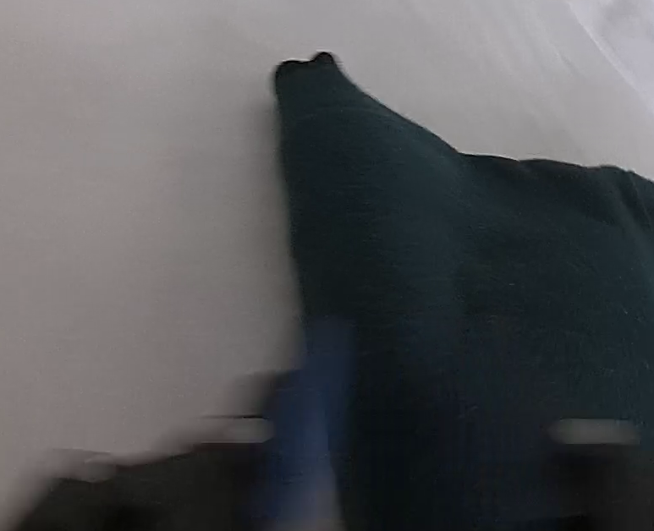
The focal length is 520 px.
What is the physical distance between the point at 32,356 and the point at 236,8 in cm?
25.2

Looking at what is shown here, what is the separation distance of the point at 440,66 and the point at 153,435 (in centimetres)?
29.5

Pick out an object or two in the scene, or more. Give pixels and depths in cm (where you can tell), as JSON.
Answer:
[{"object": "dark green knitted garment", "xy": [509, 287]}, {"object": "white bed sheet", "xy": [2, 75], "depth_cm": 22.9}]

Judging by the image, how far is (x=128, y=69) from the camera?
25.6cm

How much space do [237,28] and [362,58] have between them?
84 mm

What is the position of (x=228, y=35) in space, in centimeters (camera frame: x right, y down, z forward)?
(-6.4, -13.8, 29.5)

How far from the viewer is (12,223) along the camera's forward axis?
0.191m

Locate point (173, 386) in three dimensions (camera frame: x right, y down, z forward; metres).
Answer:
(-0.055, 0.044, 0.179)

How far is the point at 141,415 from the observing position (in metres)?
0.170

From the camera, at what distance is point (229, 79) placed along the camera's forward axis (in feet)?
0.895

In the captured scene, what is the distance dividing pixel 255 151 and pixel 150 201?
0.060 metres

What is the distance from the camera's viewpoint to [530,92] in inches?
14.02

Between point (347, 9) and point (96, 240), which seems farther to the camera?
point (347, 9)

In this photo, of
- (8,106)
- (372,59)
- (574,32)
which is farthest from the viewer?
(574,32)

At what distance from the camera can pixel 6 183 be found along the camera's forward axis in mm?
200

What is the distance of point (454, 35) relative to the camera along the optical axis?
37.2cm

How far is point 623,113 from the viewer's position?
0.387 metres

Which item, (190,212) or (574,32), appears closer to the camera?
(190,212)
